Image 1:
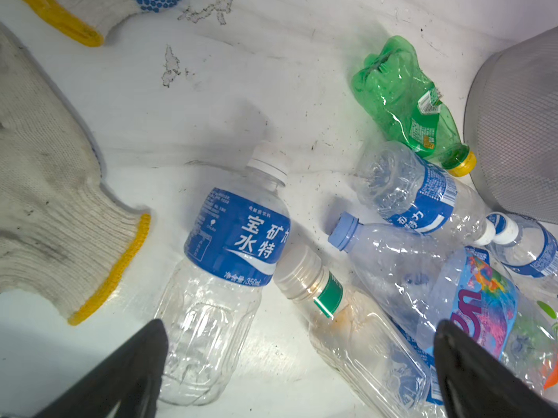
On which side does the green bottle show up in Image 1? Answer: right
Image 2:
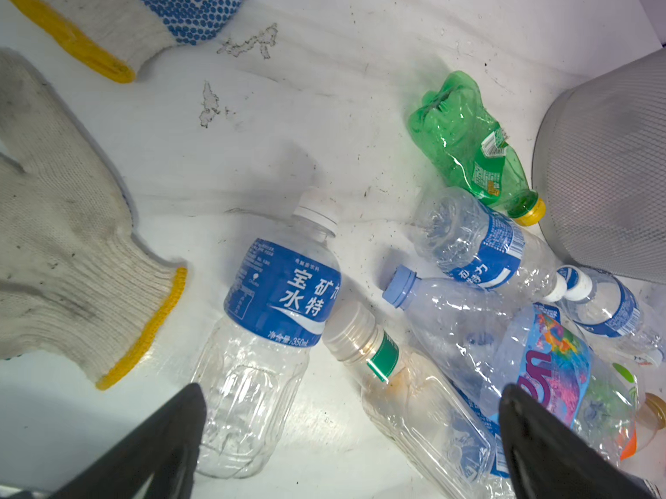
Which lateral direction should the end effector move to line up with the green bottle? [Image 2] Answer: right
